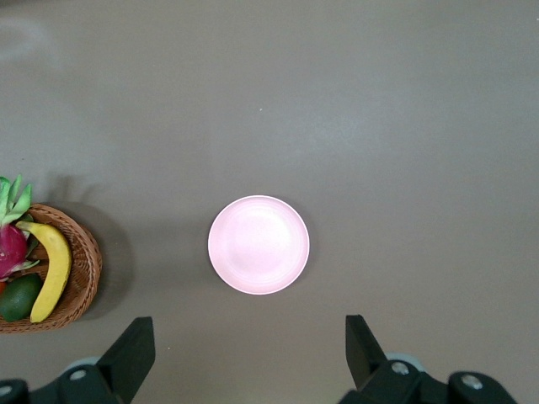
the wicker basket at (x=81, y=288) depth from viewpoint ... 65.6 cm
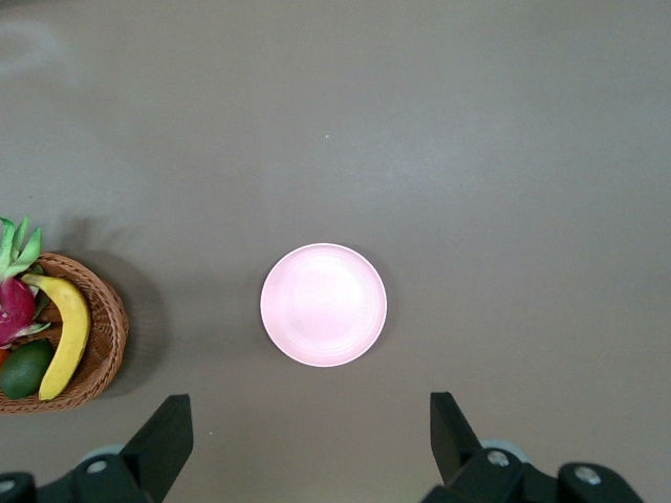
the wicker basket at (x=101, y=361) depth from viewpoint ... 65.6 cm
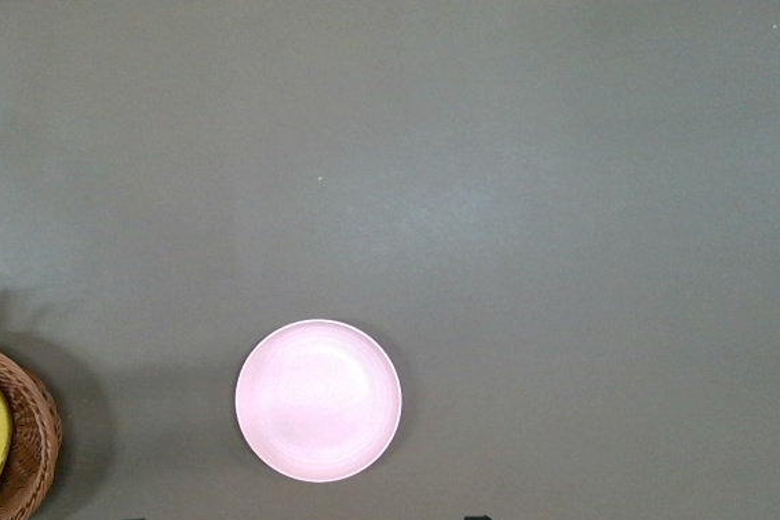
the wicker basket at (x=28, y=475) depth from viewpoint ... 65.5 cm
